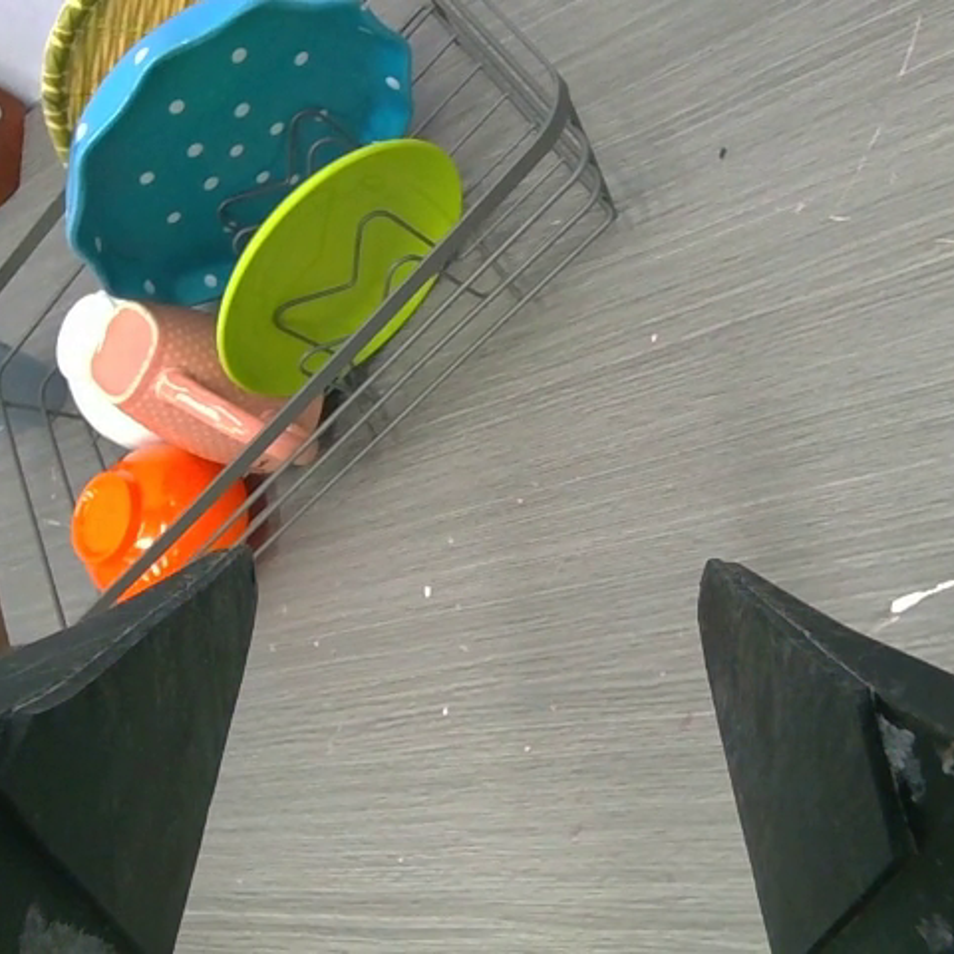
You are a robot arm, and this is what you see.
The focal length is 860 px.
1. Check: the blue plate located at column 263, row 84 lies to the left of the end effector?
Yes
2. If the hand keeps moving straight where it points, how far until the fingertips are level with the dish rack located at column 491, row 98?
Approximately 0.400 m
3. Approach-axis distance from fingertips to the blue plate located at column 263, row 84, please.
Approximately 0.321 m
